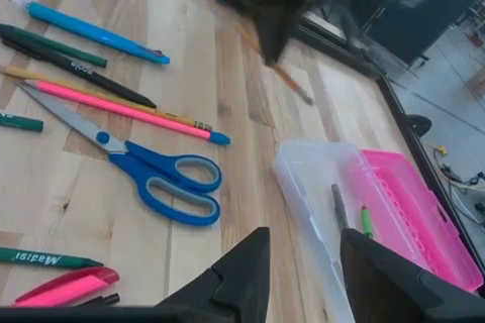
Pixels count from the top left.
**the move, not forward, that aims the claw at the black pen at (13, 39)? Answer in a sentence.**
Go 23.7 cm left and 7.3 cm up.

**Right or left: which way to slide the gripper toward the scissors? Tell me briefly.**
Going by the photo, left.

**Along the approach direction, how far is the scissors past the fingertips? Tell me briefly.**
Close to 17.3 cm.

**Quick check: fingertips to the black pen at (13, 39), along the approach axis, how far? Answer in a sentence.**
The black pen at (13, 39) is 21.0 cm ahead.

